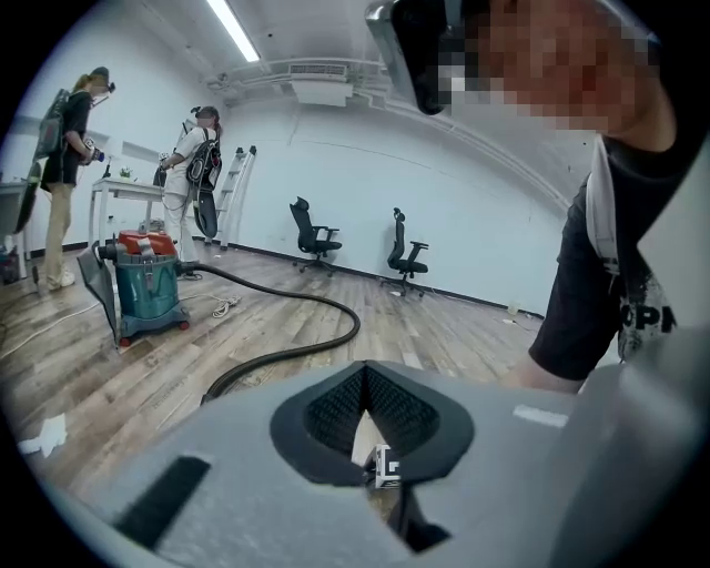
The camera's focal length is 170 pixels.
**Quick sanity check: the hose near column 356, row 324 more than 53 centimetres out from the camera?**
Yes.

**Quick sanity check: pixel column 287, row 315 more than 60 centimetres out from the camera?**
Yes.

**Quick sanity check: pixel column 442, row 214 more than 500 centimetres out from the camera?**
No.

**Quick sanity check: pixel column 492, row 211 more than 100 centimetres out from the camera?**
Yes.

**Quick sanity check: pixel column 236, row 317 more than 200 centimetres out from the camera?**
No.

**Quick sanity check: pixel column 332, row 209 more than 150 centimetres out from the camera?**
Yes.

